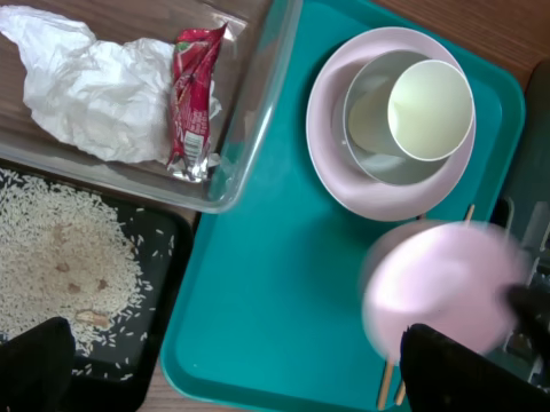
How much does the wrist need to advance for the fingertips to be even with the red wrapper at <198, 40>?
10.9 inches.
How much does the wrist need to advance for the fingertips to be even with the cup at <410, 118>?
8.5 inches.
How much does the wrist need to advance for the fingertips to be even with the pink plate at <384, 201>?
10.8 inches.
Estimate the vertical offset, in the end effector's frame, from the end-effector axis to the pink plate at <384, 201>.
The TCP, moving up or down in the end effector's frame to center on the pink plate at <384, 201>, needs to go 3.7 inches down.
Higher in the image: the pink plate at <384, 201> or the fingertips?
In the image, the pink plate at <384, 201> appears higher than the fingertips.
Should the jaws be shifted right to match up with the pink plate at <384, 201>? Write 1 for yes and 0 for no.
1
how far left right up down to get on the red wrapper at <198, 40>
It needs 1.4 inches to the left and 2.3 inches up.
